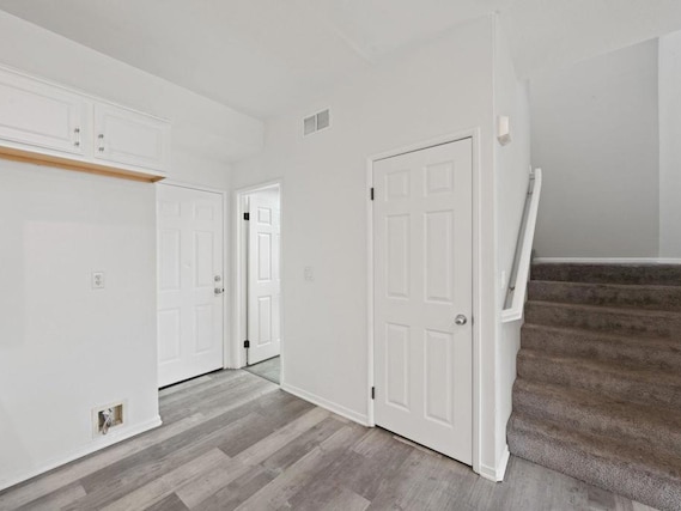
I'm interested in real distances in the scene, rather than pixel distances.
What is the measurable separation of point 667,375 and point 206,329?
12.4 feet

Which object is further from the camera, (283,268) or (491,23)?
(283,268)

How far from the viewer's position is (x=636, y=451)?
1.79 meters

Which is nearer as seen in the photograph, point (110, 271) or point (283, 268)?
point (110, 271)

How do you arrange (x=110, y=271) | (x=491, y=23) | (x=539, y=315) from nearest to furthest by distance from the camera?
(x=491, y=23) → (x=110, y=271) → (x=539, y=315)

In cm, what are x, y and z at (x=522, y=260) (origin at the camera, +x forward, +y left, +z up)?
(223, -128, -3)

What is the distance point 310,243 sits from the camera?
280 centimetres

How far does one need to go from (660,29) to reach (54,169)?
384cm

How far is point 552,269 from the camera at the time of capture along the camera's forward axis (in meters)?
3.23

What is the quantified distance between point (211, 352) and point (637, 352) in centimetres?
369

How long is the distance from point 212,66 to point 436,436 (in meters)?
3.04

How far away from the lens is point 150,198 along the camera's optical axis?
7.79 ft

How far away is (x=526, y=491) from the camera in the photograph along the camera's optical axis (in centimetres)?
175

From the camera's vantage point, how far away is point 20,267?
5.96 feet

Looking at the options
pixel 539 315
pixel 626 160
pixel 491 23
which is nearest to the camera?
pixel 491 23

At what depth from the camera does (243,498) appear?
1.70 meters

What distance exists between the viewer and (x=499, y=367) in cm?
187

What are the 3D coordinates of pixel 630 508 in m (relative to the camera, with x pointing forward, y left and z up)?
(1.64, -1.49, -1.30)

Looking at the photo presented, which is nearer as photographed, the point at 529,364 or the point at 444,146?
the point at 444,146

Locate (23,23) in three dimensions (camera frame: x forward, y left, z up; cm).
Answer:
(180, 187, 137)

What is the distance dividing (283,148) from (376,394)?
7.65 feet

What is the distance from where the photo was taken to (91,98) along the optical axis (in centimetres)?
190

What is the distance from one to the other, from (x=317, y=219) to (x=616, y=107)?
3773 millimetres
